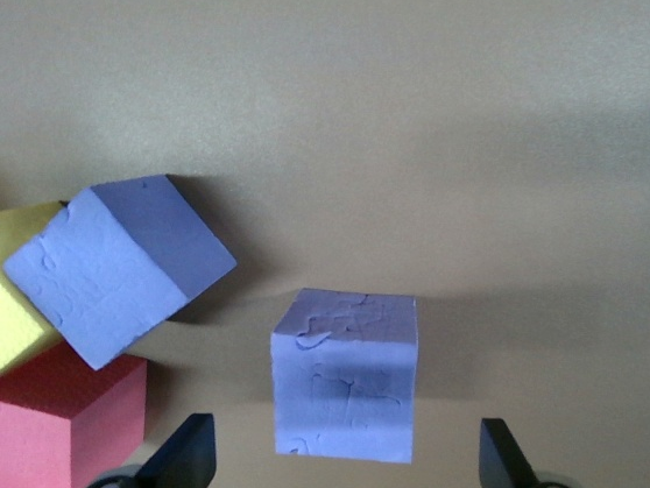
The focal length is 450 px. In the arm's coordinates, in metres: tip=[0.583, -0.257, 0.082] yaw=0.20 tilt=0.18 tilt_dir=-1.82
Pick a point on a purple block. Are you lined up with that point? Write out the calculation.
Purple block: at (344, 374)
Where the gripper would land: (357, 398)
Error right in the image ≈ -0.006 m
Error up in the image ≈ 0.011 m
Image right, in the arm's axes = (cos(yaw), sin(yaw)) = (cos(0.20), sin(0.20)) = (0.980, 0.199)
Image up, in the arm's axes = (-sin(yaw), cos(yaw)) = (-0.199, 0.980)
Move = error right * image right + error up * image up = -0.006 * (0.980, 0.199) + 0.011 * (-0.199, 0.980) = (-0.008, 0.010) m
New position = tip + move = (0.583, -0.257) + (-0.008, 0.010) = (0.575, -0.247) m
Length of the move = sqrt((-0.008)^2 + 0.010^2) = 0.013 m
Lined up (within 0.02 m)? 0.013 < 0.02, so yes
